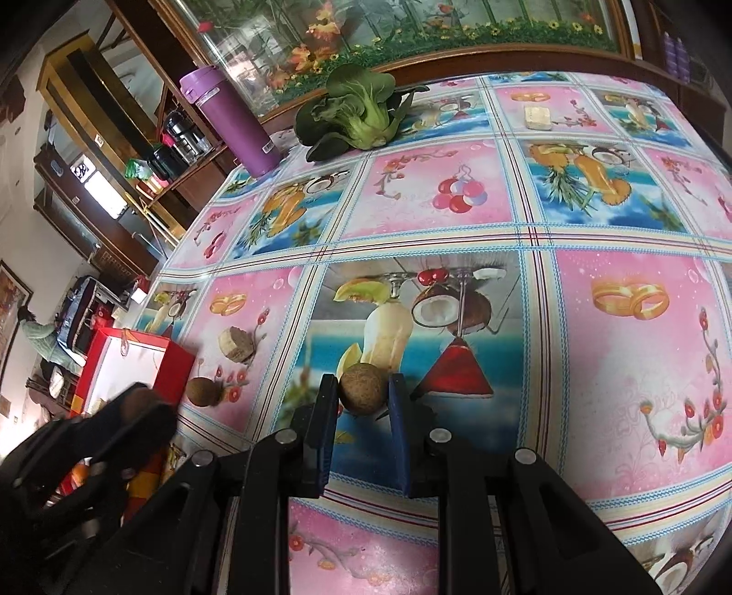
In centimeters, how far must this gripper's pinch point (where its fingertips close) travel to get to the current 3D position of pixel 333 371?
2.6

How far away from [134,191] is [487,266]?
7.296 feet

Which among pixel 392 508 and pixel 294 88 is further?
pixel 294 88

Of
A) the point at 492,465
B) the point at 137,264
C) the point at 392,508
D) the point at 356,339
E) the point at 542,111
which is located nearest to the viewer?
the point at 492,465

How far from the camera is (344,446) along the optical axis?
0.404ft

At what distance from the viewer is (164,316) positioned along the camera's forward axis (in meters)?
0.28

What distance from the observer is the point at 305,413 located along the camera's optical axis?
0.308 ft

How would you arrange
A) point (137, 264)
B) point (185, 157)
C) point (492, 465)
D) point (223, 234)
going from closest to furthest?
point (492, 465), point (223, 234), point (185, 157), point (137, 264)

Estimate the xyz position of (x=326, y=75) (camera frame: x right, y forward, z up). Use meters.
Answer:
(-0.155, 0.882, 0.992)

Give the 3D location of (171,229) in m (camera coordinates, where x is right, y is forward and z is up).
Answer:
(-1.454, 1.723, 0.611)

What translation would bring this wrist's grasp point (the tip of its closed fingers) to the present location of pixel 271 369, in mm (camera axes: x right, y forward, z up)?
(-58, 39, -1)

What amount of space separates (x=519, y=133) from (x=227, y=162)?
140.4 cm

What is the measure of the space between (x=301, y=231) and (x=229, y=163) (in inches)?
51.75

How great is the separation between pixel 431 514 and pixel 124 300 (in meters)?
4.20

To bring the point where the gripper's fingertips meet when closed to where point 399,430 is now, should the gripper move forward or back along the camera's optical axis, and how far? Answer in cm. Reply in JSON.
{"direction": "back", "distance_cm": 4.4}

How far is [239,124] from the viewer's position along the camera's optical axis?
32.9 centimetres

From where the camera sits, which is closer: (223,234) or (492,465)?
(492,465)

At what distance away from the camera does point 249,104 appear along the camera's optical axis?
41.04 inches

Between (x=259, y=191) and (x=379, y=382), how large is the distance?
34.7 centimetres

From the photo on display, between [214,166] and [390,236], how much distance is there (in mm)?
1391

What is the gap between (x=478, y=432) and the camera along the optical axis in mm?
103

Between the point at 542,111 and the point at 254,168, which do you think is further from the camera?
the point at 254,168

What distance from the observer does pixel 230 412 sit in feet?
0.53

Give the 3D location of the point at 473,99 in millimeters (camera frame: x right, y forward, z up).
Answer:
(143, 267, 271)

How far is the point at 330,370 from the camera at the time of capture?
15.0 cm

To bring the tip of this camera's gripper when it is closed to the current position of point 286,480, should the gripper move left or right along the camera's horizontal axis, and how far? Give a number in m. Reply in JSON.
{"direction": "left", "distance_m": 0.022}

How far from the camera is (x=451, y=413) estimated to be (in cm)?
11.3
